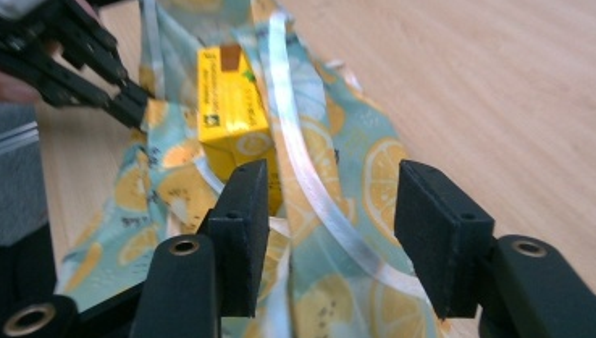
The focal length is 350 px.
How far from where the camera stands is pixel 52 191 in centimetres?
26.2

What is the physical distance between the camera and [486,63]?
323 mm

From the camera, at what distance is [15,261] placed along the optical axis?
301 millimetres

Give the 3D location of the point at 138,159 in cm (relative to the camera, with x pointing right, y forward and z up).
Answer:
(-11.3, 24.9, 0.7)

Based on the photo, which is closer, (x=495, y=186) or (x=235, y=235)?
(x=235, y=235)

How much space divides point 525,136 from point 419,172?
0.230 m

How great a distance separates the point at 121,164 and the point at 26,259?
0.138 m

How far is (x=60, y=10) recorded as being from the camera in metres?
0.230

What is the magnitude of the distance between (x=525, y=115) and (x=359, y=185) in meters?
0.167

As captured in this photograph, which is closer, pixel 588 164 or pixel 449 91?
pixel 588 164

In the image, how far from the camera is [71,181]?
26.6 centimetres

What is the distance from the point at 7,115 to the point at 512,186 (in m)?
1.514

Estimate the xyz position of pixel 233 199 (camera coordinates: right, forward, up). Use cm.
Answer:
(-1.4, 7.9, -0.7)

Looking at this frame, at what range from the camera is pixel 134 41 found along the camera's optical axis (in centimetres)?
37.9

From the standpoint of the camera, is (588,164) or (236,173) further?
(588,164)

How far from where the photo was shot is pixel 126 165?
0.249m

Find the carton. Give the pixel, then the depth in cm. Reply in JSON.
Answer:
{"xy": [231, 117], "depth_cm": 14.7}

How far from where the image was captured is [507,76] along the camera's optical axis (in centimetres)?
31.0
